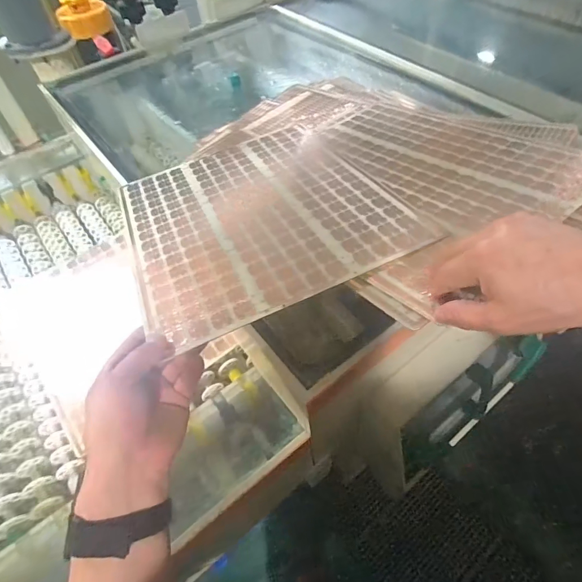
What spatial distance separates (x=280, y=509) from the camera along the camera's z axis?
64.8cm

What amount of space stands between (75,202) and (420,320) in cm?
88.8

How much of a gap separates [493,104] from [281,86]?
1.381 feet

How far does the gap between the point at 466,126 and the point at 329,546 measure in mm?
748

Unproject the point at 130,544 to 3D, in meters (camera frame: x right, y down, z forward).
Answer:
(-0.123, 0.195, 0.286)

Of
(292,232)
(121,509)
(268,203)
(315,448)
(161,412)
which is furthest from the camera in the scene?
(315,448)

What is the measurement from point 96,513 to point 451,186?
0.492 m

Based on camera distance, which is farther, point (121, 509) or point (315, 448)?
point (315, 448)

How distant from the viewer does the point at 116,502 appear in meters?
0.295

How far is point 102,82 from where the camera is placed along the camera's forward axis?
34.22 inches

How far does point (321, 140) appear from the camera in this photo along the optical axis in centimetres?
61.0

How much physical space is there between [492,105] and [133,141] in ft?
2.626

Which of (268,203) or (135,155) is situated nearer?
(268,203)

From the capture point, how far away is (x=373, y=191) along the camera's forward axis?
48.5 centimetres

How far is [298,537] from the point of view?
64.3 cm

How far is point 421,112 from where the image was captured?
0.617m

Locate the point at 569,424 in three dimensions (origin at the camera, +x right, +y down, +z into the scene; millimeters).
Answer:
(468, 223, 605)

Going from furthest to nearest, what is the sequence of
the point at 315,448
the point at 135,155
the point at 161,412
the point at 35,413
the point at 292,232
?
1. the point at 135,155
2. the point at 315,448
3. the point at 35,413
4. the point at 292,232
5. the point at 161,412

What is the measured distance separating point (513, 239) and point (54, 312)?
76.6 centimetres

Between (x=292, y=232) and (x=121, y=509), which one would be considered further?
(x=292, y=232)

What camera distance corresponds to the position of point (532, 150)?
482mm

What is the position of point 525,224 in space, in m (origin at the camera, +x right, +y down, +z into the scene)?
(0.174, -0.049, 0.273)

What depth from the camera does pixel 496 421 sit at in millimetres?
685
